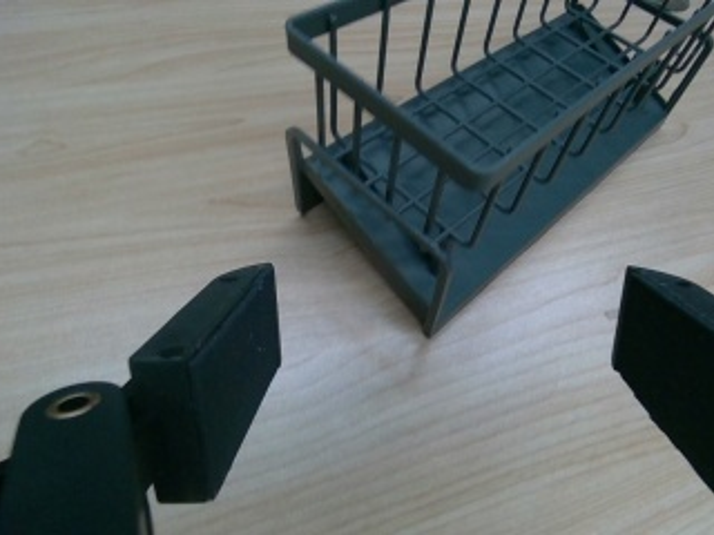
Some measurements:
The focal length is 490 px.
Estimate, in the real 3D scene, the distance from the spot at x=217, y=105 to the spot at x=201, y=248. 10.3 centimeters.
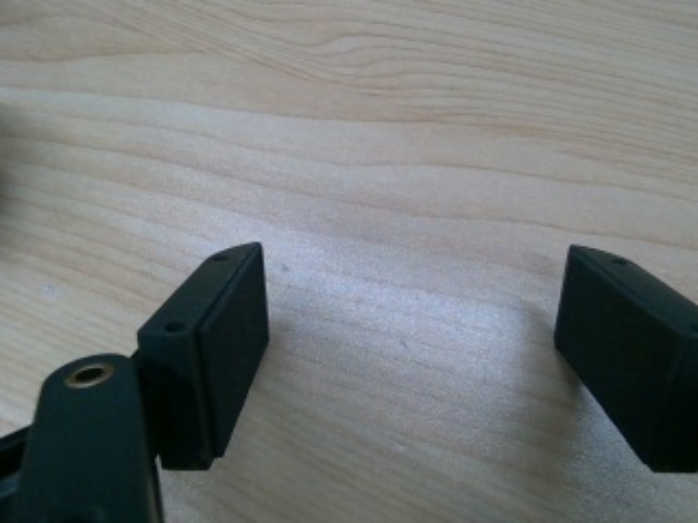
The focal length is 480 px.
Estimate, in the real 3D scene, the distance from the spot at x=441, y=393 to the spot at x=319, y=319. 3.2 centimeters.
